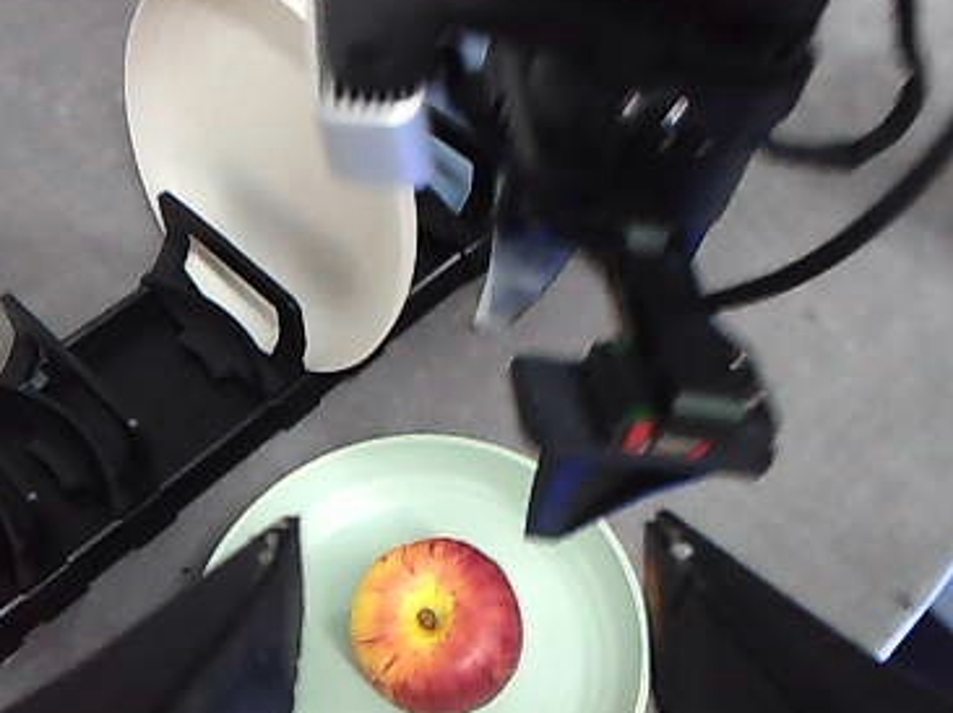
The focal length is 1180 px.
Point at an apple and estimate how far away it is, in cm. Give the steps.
Location: (436, 612)
Edge pixels: (350, 628), (522, 628)
Size in pixels = 522 − 350 = 172 px
Actual size ≈ 6.8 cm
Distance from the camera = focal length × actual size / size in pixels = 1180 × 6.8 / 172 = 46.7 cm
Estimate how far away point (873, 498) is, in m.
0.57
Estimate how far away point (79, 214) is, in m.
0.68
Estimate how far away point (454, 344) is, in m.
0.62
